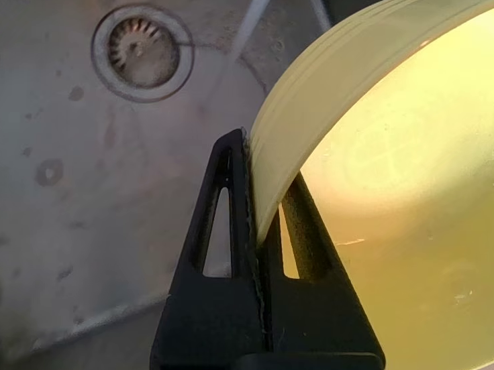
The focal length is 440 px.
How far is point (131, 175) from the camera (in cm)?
49.9
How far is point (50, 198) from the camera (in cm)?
47.8
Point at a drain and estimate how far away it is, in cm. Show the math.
Location: (140, 40)
Opposite edges: (92, 53), (192, 53)
Apparent size = 192 - 92 = 100 px
Actual size ≈ 11.9 cm
Depth = focal length × actual size / apparent size = 440 × 11.9 / 100 = 52.4 cm
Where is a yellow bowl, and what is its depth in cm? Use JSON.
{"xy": [445, 115], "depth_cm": 15.1}
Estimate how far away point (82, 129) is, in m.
0.498
